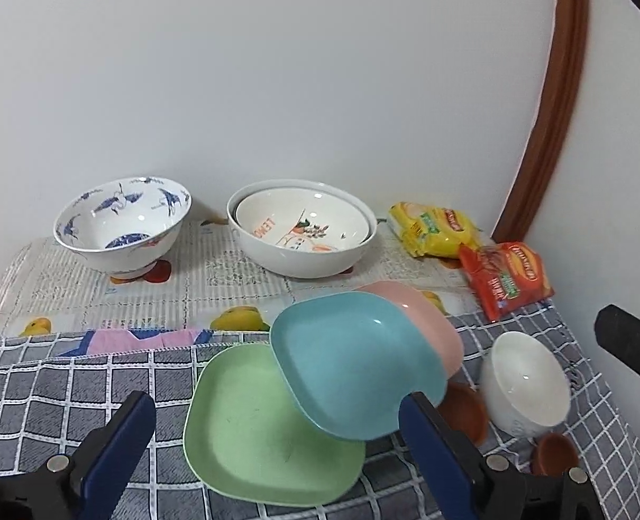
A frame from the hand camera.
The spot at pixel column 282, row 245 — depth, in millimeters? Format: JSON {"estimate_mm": 441}
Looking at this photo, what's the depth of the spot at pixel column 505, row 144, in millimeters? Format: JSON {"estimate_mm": 578}
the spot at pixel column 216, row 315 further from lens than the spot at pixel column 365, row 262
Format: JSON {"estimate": false}
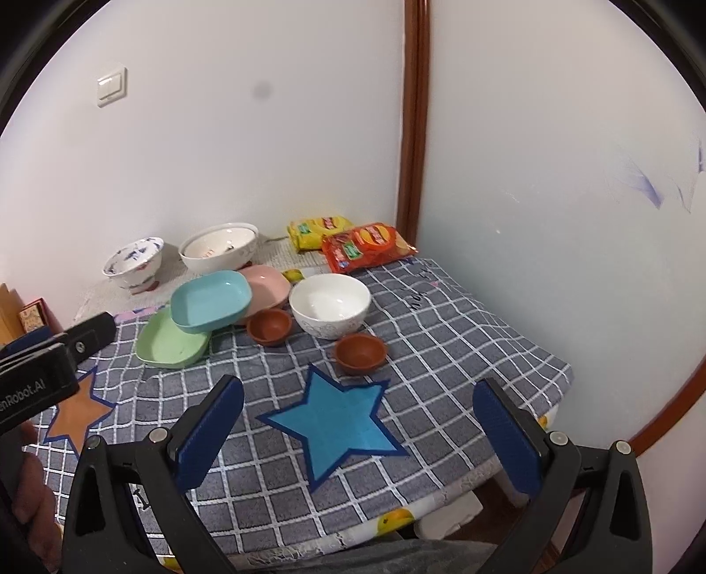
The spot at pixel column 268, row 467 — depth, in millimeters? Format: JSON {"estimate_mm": 247}
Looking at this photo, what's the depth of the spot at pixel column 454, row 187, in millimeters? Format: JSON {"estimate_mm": 608}
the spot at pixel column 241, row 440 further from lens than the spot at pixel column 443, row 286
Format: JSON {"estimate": false}
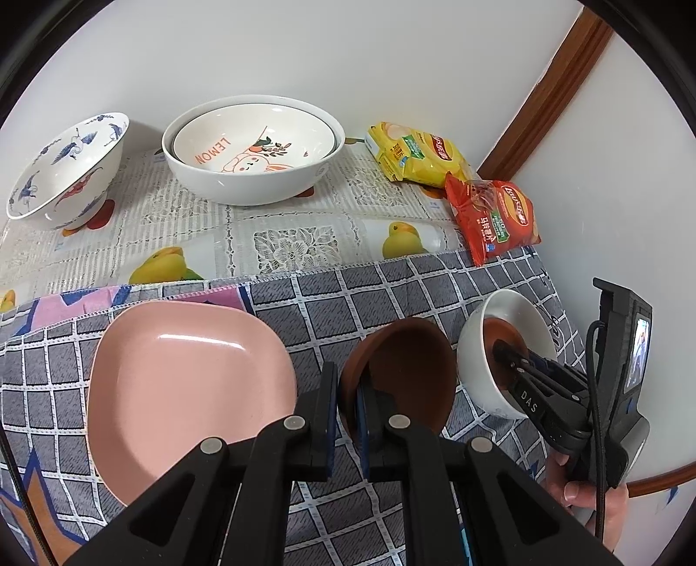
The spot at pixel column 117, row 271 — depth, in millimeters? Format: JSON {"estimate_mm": 179}
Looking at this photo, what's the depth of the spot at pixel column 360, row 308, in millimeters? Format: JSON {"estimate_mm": 233}
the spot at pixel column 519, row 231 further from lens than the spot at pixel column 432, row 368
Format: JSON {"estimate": true}
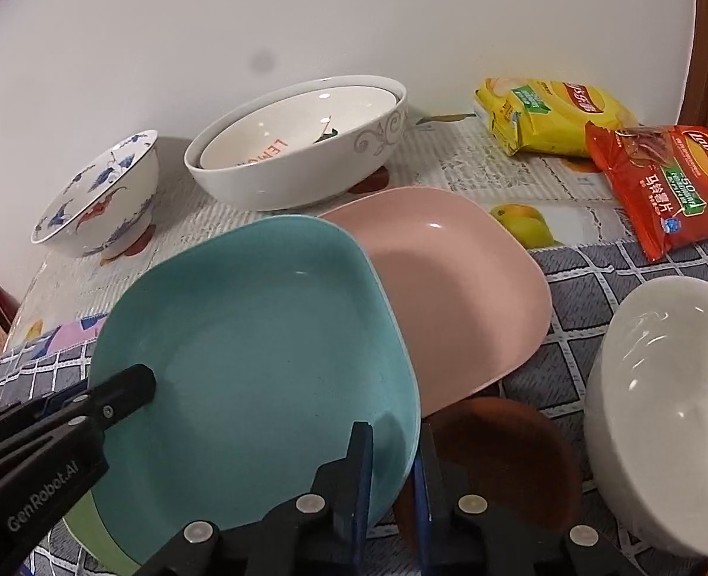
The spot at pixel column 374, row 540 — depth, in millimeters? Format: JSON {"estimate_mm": 122}
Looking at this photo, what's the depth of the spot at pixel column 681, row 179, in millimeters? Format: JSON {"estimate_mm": 172}
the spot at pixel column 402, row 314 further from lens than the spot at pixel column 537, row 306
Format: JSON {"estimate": true}
